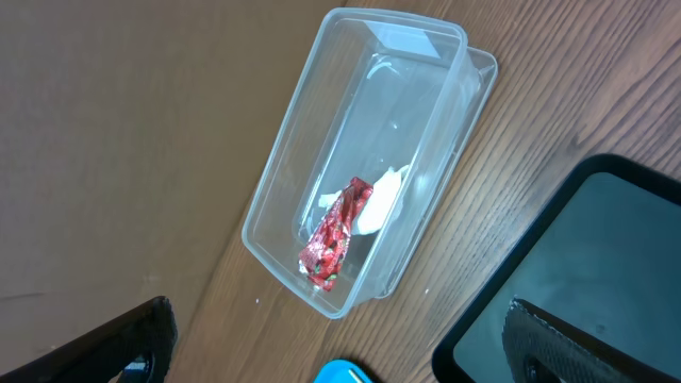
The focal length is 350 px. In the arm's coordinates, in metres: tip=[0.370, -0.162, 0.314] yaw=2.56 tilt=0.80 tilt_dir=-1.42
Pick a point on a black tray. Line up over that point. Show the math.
Black tray: pixel (611, 164)
Spot straight below the gripper: (514, 257)
Offset right in the picture ≈ 0.085 m
Offset up in the picture ≈ 0.087 m
Picture right, in the arm's axes = (cos(yaw), sin(yaw)) = (cos(2.56), sin(2.56)) = (-0.836, 0.549)
Picture up, in the arm's axes = (-sin(yaw), cos(yaw)) = (-0.549, -0.836)
Move = offset right × picture right + offset up × picture up = 0.085 × (-0.836, 0.549) + 0.087 × (-0.549, -0.836) = (-0.119, -0.026) m
Target = tip + move = (0.370, -0.162) + (-0.119, -0.026) = (0.251, -0.188) m
Distance to move = √((-0.119)² + (-0.026)²) = 0.122 m
Lined up before the move (within 0.02 m)? 0.122 ≥ 0.02, so no
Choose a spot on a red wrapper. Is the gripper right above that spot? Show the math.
Red wrapper: pixel (322, 254)
Spot straight below the gripper: (514, 257)
Offset right in the picture ≈ -0.196 m
Offset up in the picture ≈ 0.000 m
Picture right, in the arm's axes = (cos(yaw), sin(yaw)) = (cos(2.56), sin(2.56)) = (-0.836, 0.549)
Picture up, in the arm's axes = (-sin(yaw), cos(yaw)) = (-0.549, -0.836)
Move = offset right × picture right + offset up × picture up = -0.196 × (-0.836, 0.549) + 0.000 × (-0.549, -0.836) = (0.164, -0.108) m
Target = tip + move = (0.370, -0.162) + (0.164, -0.108) = (0.534, -0.270) m
Distance to move = √(0.164² + (-0.108)²) = 0.196 m
Lined up (within 0.02 m)? 0.196 ≥ 0.02, so no
